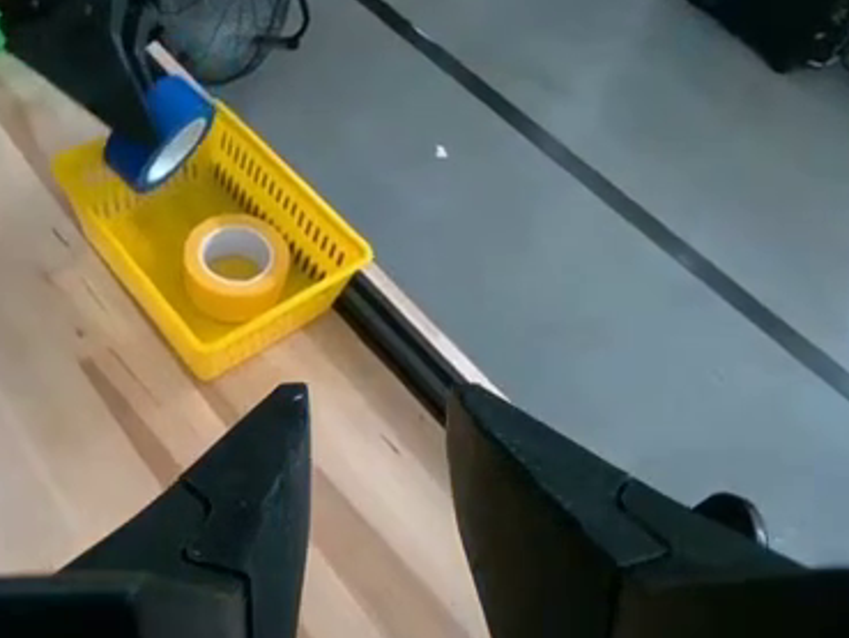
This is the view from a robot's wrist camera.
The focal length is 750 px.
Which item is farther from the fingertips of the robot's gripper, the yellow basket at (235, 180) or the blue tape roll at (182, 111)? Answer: yellow basket
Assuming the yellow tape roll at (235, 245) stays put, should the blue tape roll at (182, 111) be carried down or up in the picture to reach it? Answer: down
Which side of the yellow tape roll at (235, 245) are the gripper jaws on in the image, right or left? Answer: right
